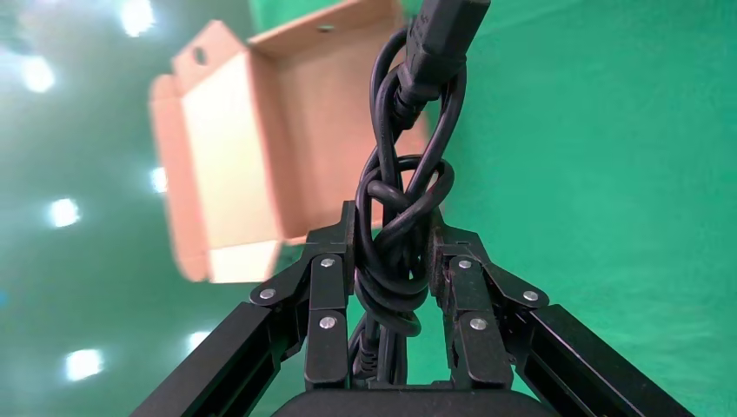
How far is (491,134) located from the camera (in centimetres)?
39.3

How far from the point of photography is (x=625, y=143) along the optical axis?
35.5 centimetres

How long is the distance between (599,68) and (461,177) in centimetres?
16.5

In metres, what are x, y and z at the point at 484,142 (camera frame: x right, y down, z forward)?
(0.121, -0.074, 0.396)

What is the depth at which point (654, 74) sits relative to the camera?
1.136ft

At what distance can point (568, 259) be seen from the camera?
0.38 metres

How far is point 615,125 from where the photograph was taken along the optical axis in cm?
35.6

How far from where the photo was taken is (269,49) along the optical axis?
43.9 centimetres

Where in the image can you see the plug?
(442, 31)

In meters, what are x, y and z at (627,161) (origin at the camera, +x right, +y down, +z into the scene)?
(0.245, -0.049, 0.355)

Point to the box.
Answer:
[234, 148]

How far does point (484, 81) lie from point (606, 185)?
0.16 metres

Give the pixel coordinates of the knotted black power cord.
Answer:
(405, 218)

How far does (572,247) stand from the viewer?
0.38 metres

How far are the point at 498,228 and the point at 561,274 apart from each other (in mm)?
76

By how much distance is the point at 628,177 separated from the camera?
35.5cm

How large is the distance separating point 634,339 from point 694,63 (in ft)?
0.85
